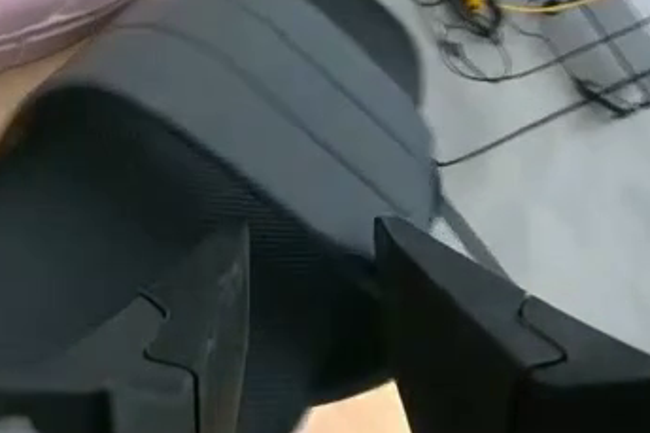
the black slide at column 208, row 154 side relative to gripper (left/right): left
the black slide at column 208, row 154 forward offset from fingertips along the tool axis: 0.9 cm
